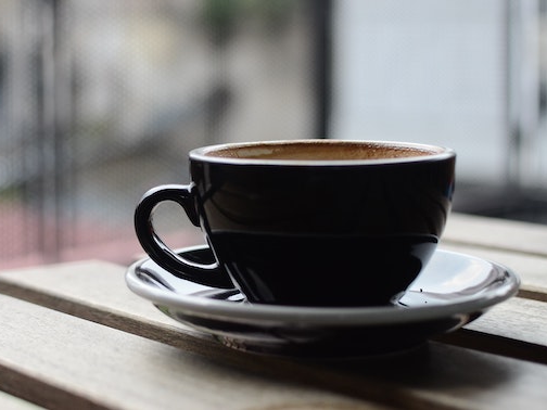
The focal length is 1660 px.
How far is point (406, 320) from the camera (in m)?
0.582
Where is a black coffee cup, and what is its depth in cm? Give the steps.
Pixel: (308, 218)
Edge pixels: (135, 227), (447, 212)
Size in the image = sqrt((447 - 135)^2 + (227 - 212)^2) = 312 px
True size: about 11.6 cm
Distance from the camera = focal length * true size / size in the image = 1660 * 11.6 / 312 = 61.7 cm
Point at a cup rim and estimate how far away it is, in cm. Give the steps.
Pixel: (310, 163)
Edge pixels: (189, 154), (454, 152)
Size in the image = sqrt((454 - 189)^2 + (154 - 152)^2) = 265 px
True size: about 10.1 cm
Distance from the camera = focal length * true size / size in the image = 1660 * 10.1 / 265 = 63.3 cm
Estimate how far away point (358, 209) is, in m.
0.600
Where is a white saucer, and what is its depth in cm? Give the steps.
Pixel: (330, 324)
Edge pixels: (135, 292), (516, 292)
Size in the image = 516 - 135 = 381 px
True size: about 13.9 cm
Distance from the camera = focal length * true size / size in the image = 1660 * 13.9 / 381 = 60.6 cm
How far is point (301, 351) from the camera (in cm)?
61.2
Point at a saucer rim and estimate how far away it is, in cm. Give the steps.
Pixel: (327, 314)
Edge pixels: (131, 291), (516, 291)
Size in the image = 516 - 131 = 385 px
True size: about 13.7 cm
Distance from the camera = focal length * true size / size in the image = 1660 * 13.7 / 385 = 59.1 cm
